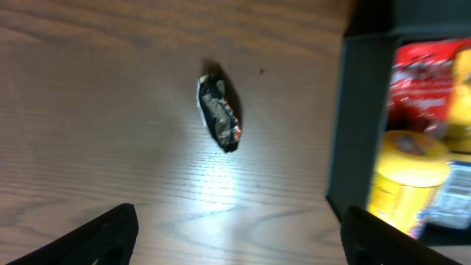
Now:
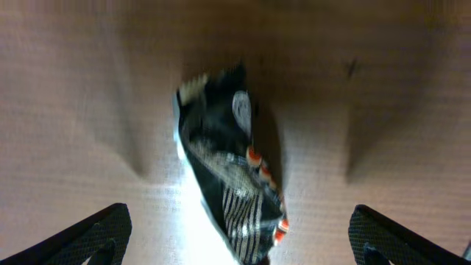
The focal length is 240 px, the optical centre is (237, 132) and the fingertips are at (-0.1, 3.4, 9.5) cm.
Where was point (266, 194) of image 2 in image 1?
[230, 116]
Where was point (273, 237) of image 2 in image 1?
[235, 135]
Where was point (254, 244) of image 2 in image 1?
[228, 139]
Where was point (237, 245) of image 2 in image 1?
[221, 141]
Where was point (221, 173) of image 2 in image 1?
[214, 109]
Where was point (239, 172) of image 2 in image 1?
[220, 108]
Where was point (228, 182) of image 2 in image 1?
[217, 114]
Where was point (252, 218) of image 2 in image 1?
[226, 128]
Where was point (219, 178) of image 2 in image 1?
[214, 113]
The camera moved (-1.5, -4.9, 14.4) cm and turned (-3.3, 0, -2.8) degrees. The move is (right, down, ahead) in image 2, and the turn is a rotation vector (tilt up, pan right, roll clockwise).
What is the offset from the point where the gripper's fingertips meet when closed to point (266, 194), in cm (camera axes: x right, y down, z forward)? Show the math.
Match in image 1: (230, 116)
Lens distortion: small
With the camera's turn undone = (230, 116) rotated by (3.3, 0, 2.8) degrees = (231, 102)
Disparity in y = 102 - 194 = -92 px
Pixels from centre = 102 - 132 = -30 px
Depth = (focal length * move down - pixels from centre * move ahead) / disparity = (240 * (-4.9) - (-30) * 14.4) / (-92) = (-1176 - (-432)) / (-92) = -744 / (-92) = 8.1 cm
Right of the camera = (x - centre x) * depth / focal length = (266 - 237) * 8.1 / 240 = 1.0 cm
Down from the camera = (y - centre y) * depth / focal length = (194 - 132) * 8.1 / 240 = 2.1 cm
From the fingertips = (right, down, depth) - fingertips = (1.0, 2.1, 8.1) - (-0.1, 3.4, 9.5) = (1.1, -1.3, -1.4) cm
Would closing now pinch that exact spot? maybe
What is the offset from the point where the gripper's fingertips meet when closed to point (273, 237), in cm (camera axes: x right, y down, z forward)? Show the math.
Match in image 1: (235, 135)
Lens distortion: small
With the camera's turn undone = (235, 135) rotated by (3.3, 0, 2.8) degrees = (235, 121)
Disparity in y = 121 - 237 = -116 px
Pixels from centre = 121 - 132 = -11 px
Depth = (focal length * move down - pixels from centre * move ahead) / disparity = (240 * (-4.9) - (-11) * 14.4) / (-116) = (-1176 - (-158.4)) / (-116) = -1017.6 / (-116) = 8.8 cm
Right of the camera = (x - centre x) * depth / focal length = (273 - 237) * 8.8 / 240 = 1.3 cm
Down from the camera = (y - centre y) * depth / focal length = (237 - 132) * 8.8 / 240 = 3.9 cm
From the fingertips = (right, down, depth) - fingertips = (1.3, 3.9, 8.8) - (-0.1, 3.4, 9.5) = (1.4, 0.5, -0.7) cm
Would closing now pinch that exact spot? yes
